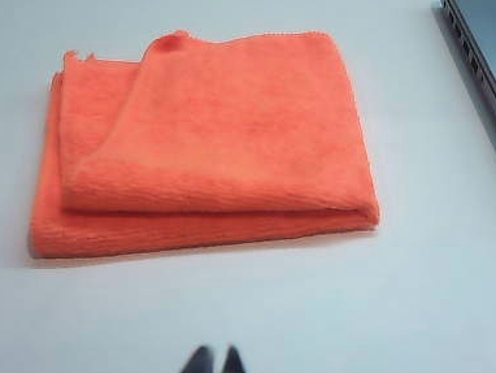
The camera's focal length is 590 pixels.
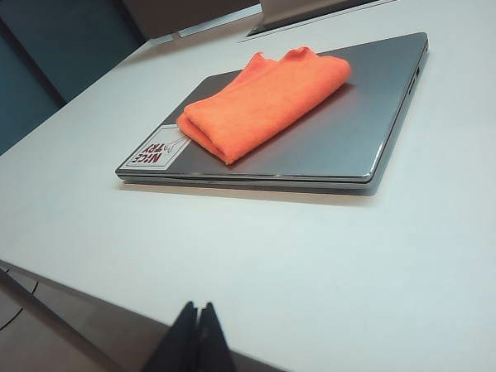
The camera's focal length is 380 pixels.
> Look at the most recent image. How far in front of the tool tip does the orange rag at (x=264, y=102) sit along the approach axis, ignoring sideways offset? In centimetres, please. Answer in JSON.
{"estimate_cm": 31.3}
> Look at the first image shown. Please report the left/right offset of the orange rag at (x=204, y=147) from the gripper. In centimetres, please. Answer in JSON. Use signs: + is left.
{"left_cm": 2.8}
